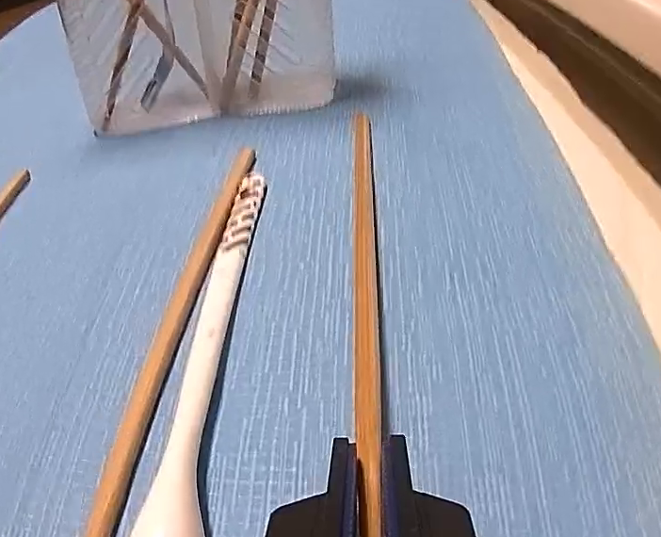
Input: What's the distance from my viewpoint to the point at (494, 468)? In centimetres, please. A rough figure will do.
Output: 14
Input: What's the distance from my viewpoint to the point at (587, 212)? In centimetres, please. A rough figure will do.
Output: 22
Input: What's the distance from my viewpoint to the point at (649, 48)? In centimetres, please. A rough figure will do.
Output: 29
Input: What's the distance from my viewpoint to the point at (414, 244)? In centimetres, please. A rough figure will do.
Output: 21
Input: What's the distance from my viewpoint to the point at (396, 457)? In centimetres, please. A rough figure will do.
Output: 11
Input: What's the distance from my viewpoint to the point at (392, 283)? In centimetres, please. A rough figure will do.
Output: 19
